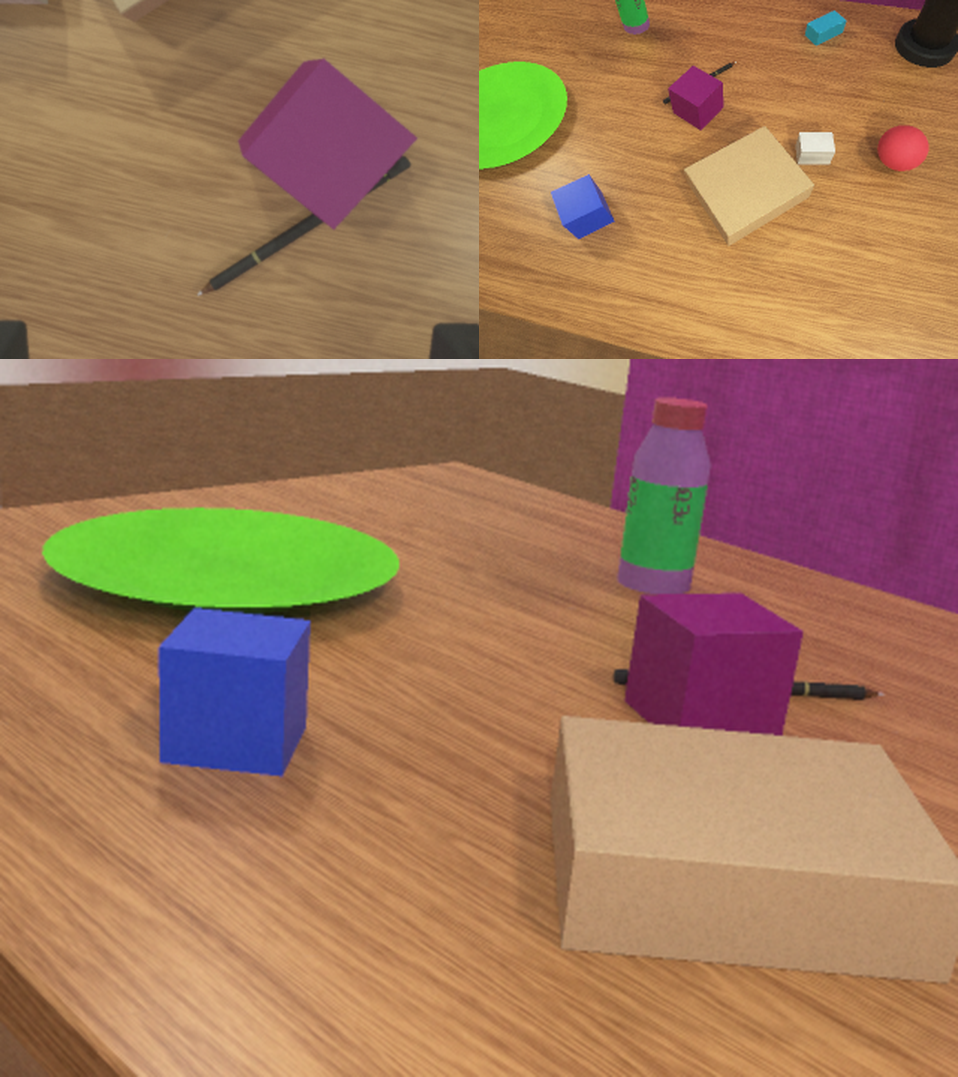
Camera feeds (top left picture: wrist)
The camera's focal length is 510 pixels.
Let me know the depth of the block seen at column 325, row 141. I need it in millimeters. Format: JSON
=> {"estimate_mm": 217}
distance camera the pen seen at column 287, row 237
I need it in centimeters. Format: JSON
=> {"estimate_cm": 27.3}
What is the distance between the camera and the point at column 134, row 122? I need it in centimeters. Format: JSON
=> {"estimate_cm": 26.4}
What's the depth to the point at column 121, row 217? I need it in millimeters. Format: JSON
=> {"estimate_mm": 274}
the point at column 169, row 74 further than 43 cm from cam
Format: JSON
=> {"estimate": false}
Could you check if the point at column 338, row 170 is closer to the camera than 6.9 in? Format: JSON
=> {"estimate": false}
